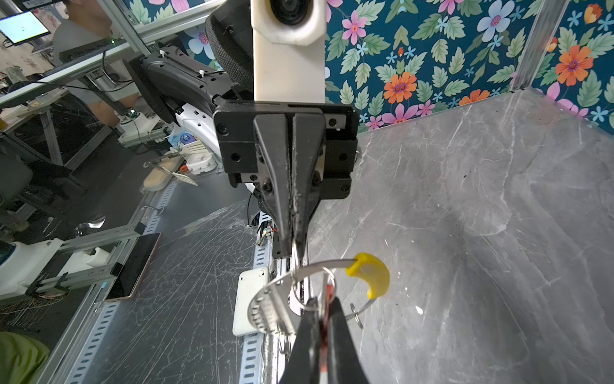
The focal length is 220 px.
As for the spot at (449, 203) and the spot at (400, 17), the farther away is the spot at (400, 17).
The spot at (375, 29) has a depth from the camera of 57.3 centimeters.
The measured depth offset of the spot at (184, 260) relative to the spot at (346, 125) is 37.5 centimeters.
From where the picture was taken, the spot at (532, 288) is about 34.5 centimeters away.
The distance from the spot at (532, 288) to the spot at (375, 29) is 62.1 centimeters.
